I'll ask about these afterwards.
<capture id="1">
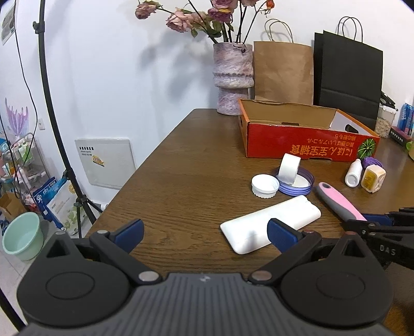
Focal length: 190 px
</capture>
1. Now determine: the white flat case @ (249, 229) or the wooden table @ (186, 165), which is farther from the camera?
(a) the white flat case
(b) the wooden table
(b) the wooden table
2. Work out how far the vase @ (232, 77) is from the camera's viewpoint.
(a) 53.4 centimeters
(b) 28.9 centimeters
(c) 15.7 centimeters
(a) 53.4 centimeters
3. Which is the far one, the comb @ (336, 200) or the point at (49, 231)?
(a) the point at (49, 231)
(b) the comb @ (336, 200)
(a) the point at (49, 231)
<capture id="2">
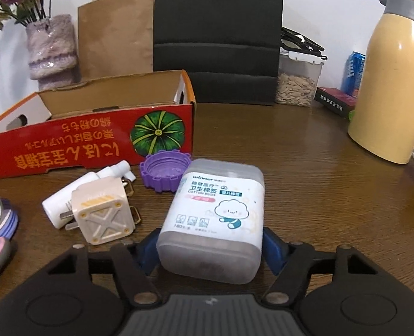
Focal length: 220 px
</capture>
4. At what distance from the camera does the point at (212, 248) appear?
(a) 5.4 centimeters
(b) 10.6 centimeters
(b) 10.6 centimeters
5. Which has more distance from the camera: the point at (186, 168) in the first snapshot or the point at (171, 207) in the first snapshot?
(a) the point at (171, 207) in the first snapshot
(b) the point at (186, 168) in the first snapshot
(b) the point at (186, 168) in the first snapshot
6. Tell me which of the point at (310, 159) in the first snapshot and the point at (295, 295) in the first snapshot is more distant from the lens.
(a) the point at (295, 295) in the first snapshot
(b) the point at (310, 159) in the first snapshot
(b) the point at (310, 159) in the first snapshot
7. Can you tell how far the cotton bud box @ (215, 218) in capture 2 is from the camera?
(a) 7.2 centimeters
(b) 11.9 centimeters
(b) 11.9 centimeters
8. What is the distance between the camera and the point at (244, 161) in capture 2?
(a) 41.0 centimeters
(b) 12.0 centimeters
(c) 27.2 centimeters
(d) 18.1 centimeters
(c) 27.2 centimeters
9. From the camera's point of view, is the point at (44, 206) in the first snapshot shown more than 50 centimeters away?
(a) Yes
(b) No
(a) Yes
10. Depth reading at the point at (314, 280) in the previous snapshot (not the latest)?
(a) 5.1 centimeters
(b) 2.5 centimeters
(a) 5.1 centimeters
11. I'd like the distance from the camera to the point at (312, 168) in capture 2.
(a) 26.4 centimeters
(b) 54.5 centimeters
(a) 26.4 centimeters
